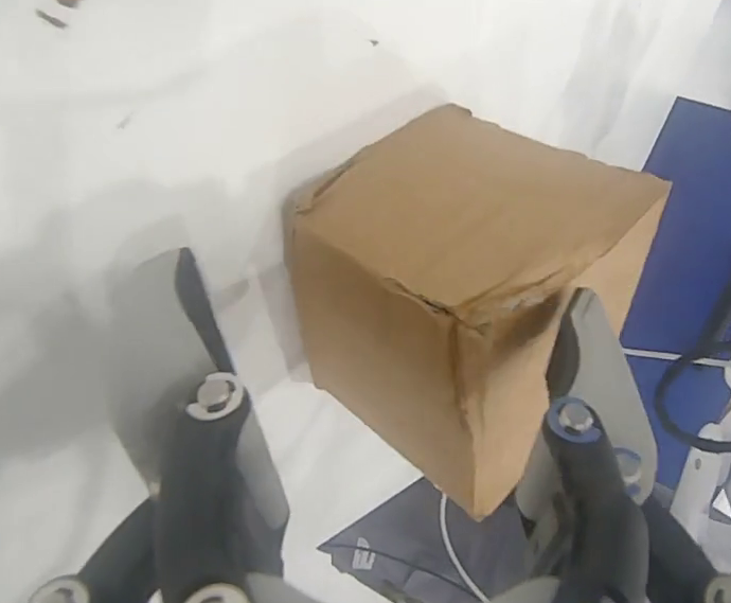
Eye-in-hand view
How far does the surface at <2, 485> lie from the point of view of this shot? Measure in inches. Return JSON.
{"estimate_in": 4.6}
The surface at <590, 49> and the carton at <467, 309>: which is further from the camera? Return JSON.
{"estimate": "surface at <590, 49>"}
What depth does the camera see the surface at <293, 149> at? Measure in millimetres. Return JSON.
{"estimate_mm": 136}
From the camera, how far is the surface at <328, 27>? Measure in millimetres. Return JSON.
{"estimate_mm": 125}
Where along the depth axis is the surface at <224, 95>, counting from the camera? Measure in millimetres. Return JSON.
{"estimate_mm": 113}
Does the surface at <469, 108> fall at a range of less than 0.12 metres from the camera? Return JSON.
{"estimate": false}
